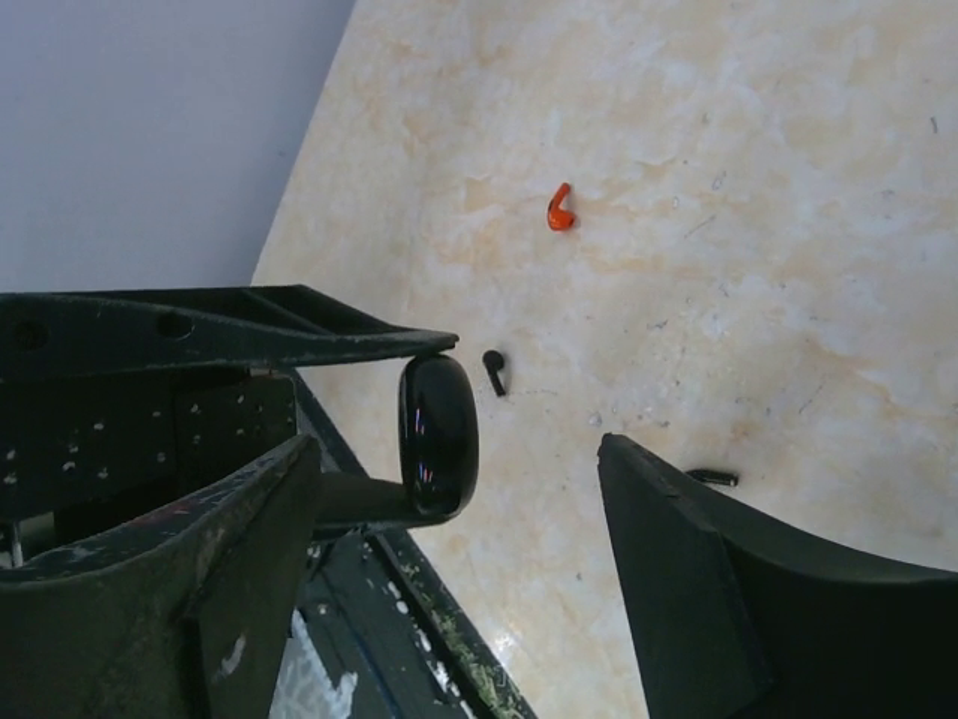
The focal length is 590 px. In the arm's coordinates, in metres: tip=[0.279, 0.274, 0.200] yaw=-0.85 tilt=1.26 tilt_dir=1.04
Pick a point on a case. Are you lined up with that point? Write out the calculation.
Case: pixel (440, 435)
Going straight down, the gripper lands at: (739, 479)
Gap right in the picture ≈ -0.009 m
Gap up in the picture ≈ 0.003 m
Picture right, in the arm's axes = (cos(yaw), sin(yaw)) = (cos(-0.85), sin(-0.85)) = (0.660, -0.751)
Picture up, in the arm's axes = (-sin(yaw), cos(yaw)) = (0.751, 0.660)
Move = gap right × picture right + gap up × picture up = -0.009 × (0.660, -0.751) + 0.003 × (0.751, 0.660) = (-0.004, 0.009) m
Goal = tip + move = (0.279, 0.274) + (-0.004, 0.009) = (0.275, 0.283) m
Length of the move = √((-0.004)² + 0.009²) = 0.010 m
Lined up (within 0.02 m)? 0.010 < 0.02, so yes
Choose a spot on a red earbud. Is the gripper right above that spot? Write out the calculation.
Red earbud: pixel (556, 211)
Going straight down, the gripper lands at: (739, 479)
Gap right in the picture ≈ -0.089 m
Gap up in the picture ≈ 0.169 m
Picture right, in the arm's axes = (cos(yaw), sin(yaw)) = (cos(-0.85), sin(-0.85)) = (0.660, -0.751)
Picture up, in the arm's axes = (-sin(yaw), cos(yaw)) = (0.751, 0.660)
Move = gap right × picture right + gap up × picture up = -0.089 × (0.660, -0.751) + 0.169 × (0.751, 0.660) = (0.068, 0.178) m
Goal = tip + move = (0.279, 0.274) + (0.068, 0.178) = (0.347, 0.452) m
Length of the move = √(0.068² + 0.178²) = 0.191 m
Lined up (within 0.02 m)? 0.191 ≥ 0.02, so no
